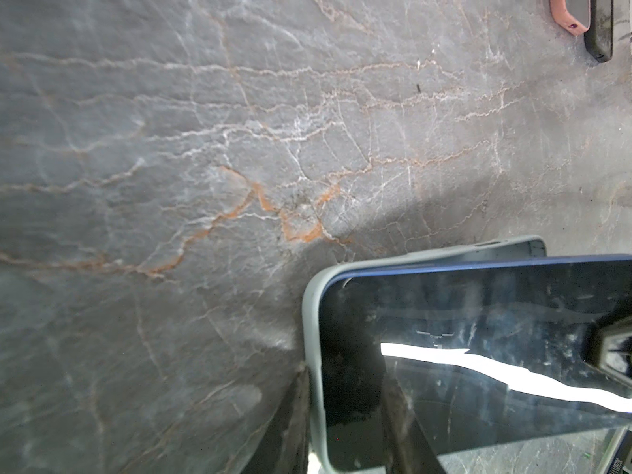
Operator: Could you figure out which of the spot at pixel column 464, row 357 and the spot at pixel column 71, row 426 is farther away?
(1) the spot at pixel column 71, row 426 (2) the spot at pixel column 464, row 357
Robot: (2) the spot at pixel column 464, row 357
Operator: distance from camera to the spot at pixel column 276, row 95?
(1) 4 in (2) 8 in (3) 2 in
Robot: (1) 4 in
Operator: is the camera less than 2.2 in away from the spot at pixel column 203, row 202
(1) No (2) Yes
Robot: (1) No
Operator: Does the spot at pixel column 103, row 431 lie farther from the camera than the spot at pixel column 506, row 283?
(1) Yes (2) No
Robot: (2) No
Operator: Looking at this photo, what's the depth of the spot at pixel column 282, row 194?
(1) 4 in (2) 2 in
Robot: (1) 4 in
Operator: Please give distance of the spot at pixel column 506, row 283 from the spot at pixel column 276, row 95.
(1) 7 in (2) 4 in (3) 3 in
Robot: (2) 4 in
Operator: What's the straight distance from the spot at pixel column 203, row 202 over to the spot at pixel column 464, row 357?
(1) 7 in (2) 11 in (3) 17 in (4) 4 in
Robot: (4) 4 in
